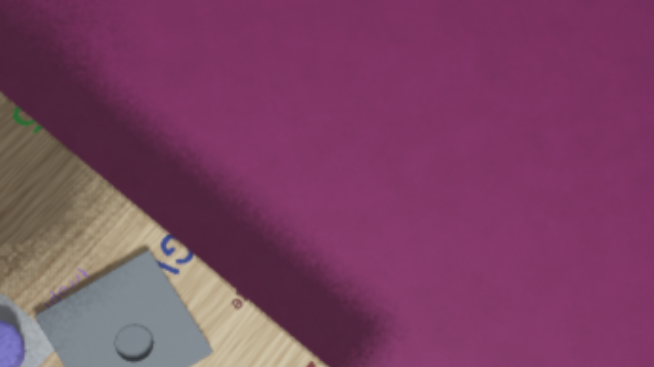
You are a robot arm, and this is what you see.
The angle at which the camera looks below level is 67°.
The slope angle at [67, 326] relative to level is 0°.
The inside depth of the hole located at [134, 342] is 7 mm.
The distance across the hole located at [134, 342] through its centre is 18 mm.
